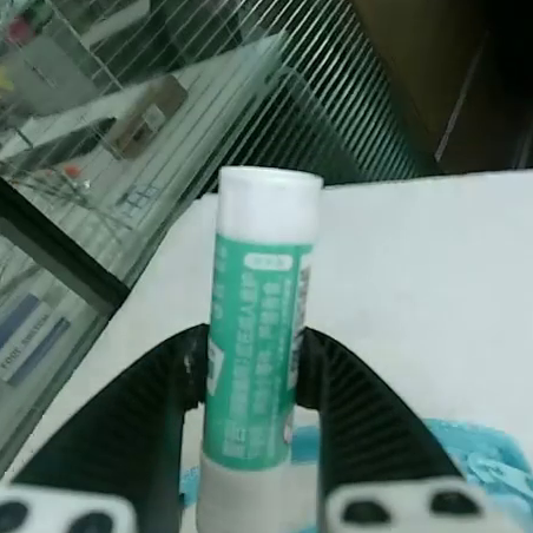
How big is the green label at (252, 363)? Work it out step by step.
Physical size ≈ 5.6 cm
Edges: (244, 468), (263, 245)
Size in the image = √((263 − 244)² + (468 − 245)²) = 224 px
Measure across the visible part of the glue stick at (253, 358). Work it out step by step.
Physical size ≈ 2.1 cm
Edges: (209, 355), (297, 361)
Size in the image = √((297 − 209)² + (361 − 355)²) = 88 px
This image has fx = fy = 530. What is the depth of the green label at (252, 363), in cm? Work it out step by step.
Distance from the camera = focal length × physical size ÷ size in the image = 530 × 5.6 ÷ 224 = 13.2 cm
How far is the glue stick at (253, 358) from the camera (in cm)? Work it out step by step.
Distance from the camera = focal length × physical size ÷ size in the image = 530 × 2.1 ÷ 88 = 12.6 cm
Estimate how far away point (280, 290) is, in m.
0.12
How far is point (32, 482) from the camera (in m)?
0.08
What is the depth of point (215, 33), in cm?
90.8
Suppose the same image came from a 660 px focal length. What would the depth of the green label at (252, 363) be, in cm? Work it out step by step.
Distance from the camera = focal length × physical size ÷ size in the image = 660 × 5.6 ÷ 224 = 16.5 cm
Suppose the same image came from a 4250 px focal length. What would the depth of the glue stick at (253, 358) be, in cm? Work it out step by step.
Distance from the camera = focal length × physical size ÷ size in the image = 4250 × 2.1 ÷ 88 = 101.4 cm
